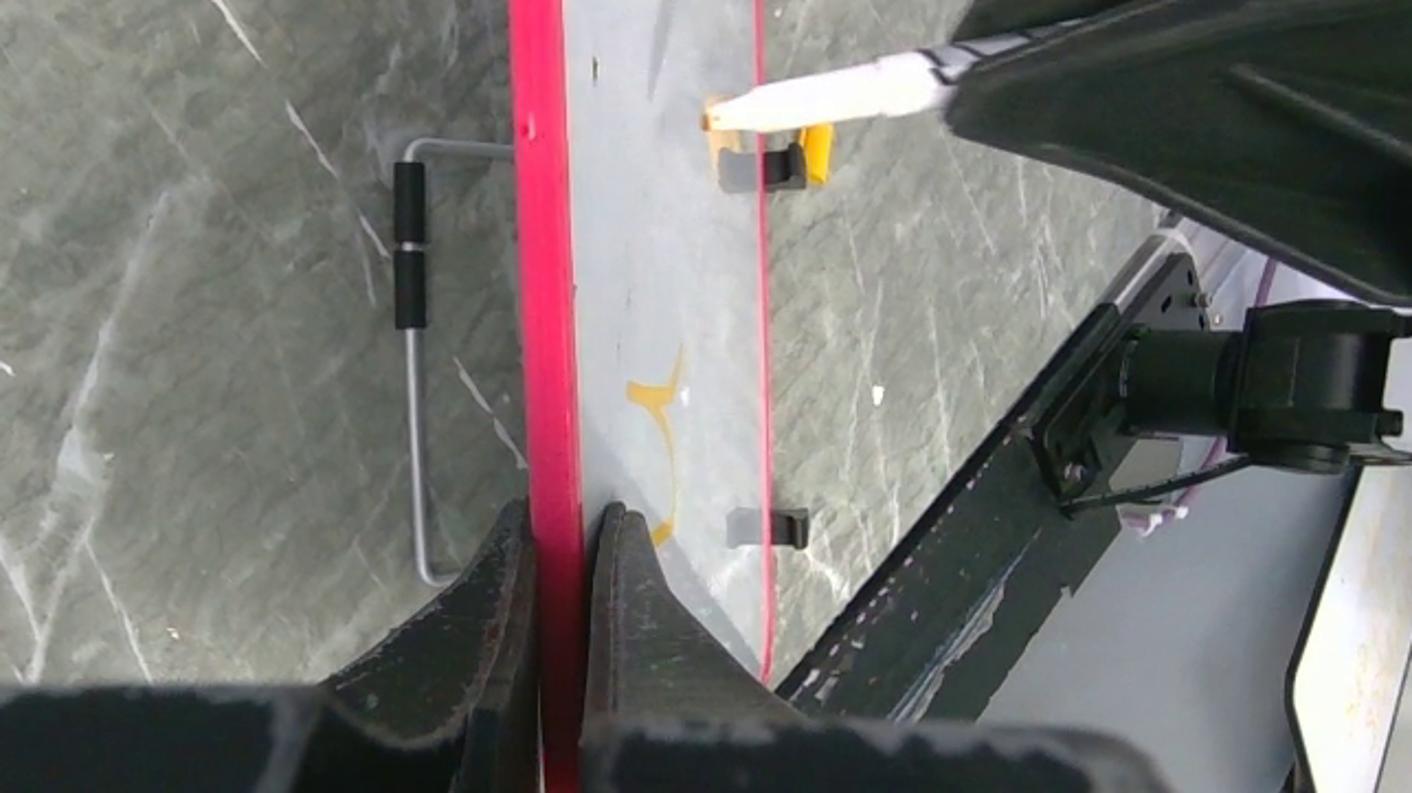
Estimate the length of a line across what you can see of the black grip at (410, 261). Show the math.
Real size ~ 5.6 cm
Edge pixels: (410, 161), (410, 328)
Apparent size = 328 - 161 = 167 px
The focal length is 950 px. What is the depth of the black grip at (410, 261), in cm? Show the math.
Distance from the camera = focal length * real size / apparent size = 950 * 5.6 / 167 = 31.9 cm
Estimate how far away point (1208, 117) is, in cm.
13.9
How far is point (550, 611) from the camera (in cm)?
9.9
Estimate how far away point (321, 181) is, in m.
0.302
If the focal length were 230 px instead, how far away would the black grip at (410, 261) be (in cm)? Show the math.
Distance from the camera = focal length * real size / apparent size = 230 * 5.6 / 167 = 7.7 cm
